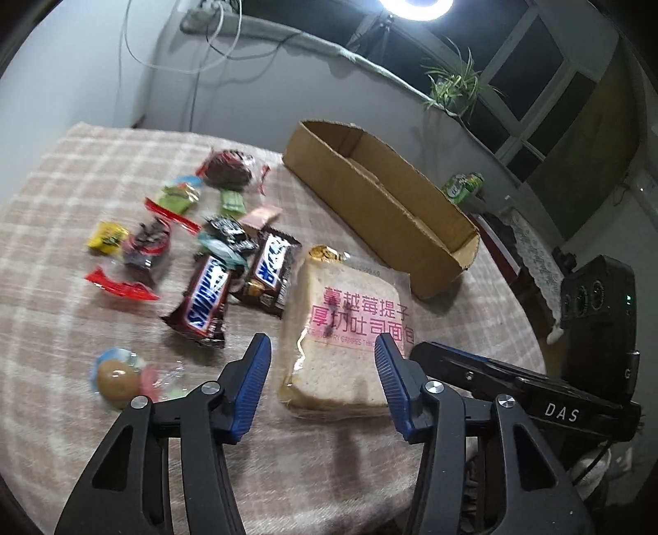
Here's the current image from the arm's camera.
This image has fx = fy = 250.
the spot at x=131, y=417 range from camera: 5.2 cm.
the spot at x=485, y=242 range from camera: 80.5 cm.
the spot at x=171, y=153 range from camera: 22.8 cm.
the spot at x=302, y=332 range from camera: 14.4 cm.
